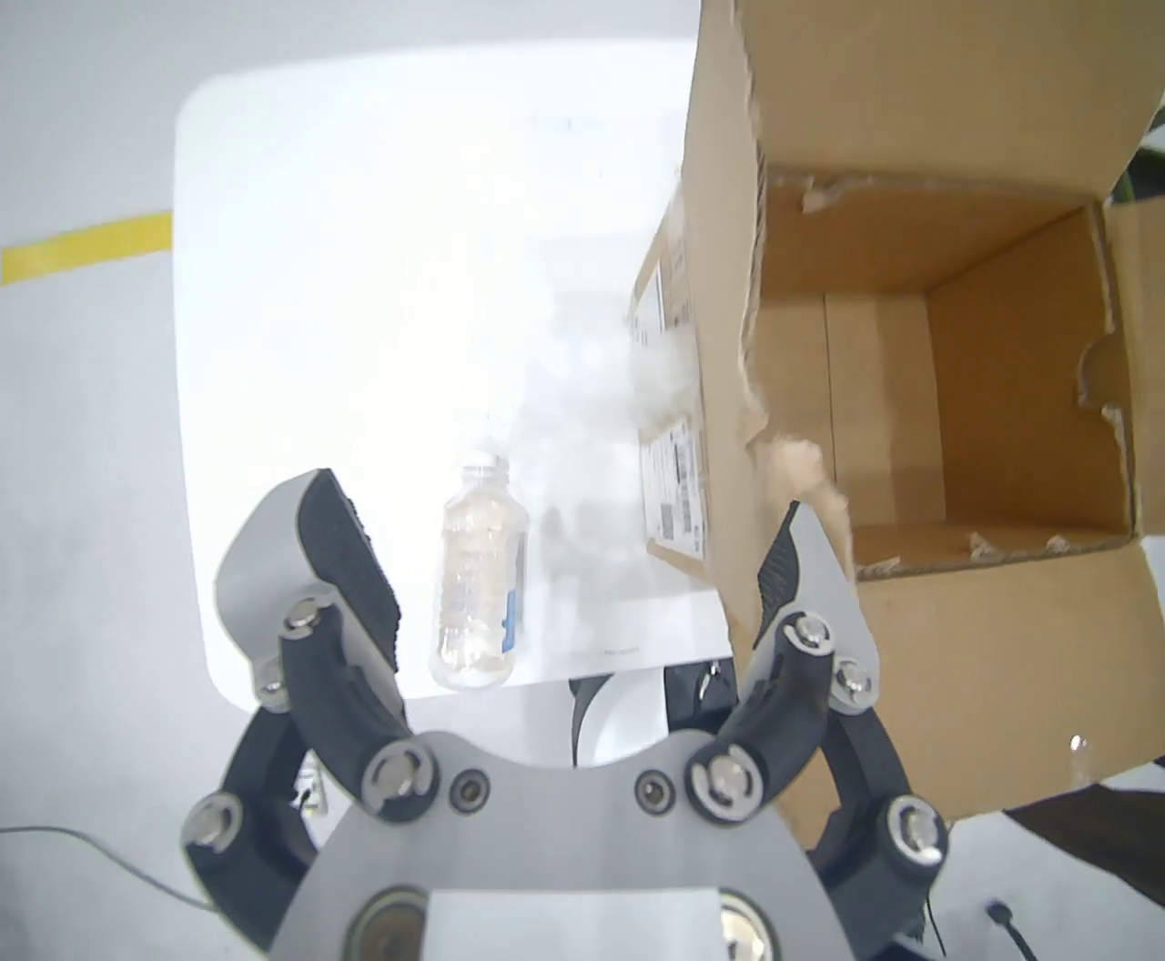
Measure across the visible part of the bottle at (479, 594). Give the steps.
Real size: about 18.8 cm
Opposite edges: (471, 687), (492, 454)
Size in the image = sqrt((492 - 471)^2 + (687 - 454)^2) = 234 px
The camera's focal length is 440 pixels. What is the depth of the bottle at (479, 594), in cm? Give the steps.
Distance = focal length * real size / size in the image = 440 * 18.8 / 234 = 35.4 cm
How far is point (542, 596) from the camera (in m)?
0.387
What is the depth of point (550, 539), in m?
0.388
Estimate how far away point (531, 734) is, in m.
0.970
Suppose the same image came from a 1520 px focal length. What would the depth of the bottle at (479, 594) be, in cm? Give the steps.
Distance = focal length * real size / size in the image = 1520 * 18.8 / 234 = 122.1 cm
